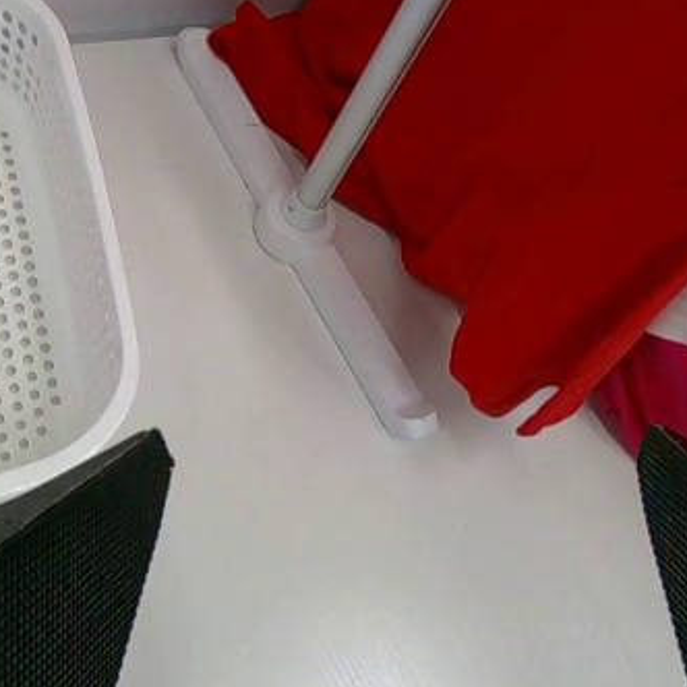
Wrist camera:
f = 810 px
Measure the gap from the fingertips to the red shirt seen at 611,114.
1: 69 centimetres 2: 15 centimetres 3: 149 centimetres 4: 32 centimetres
4: 32 centimetres
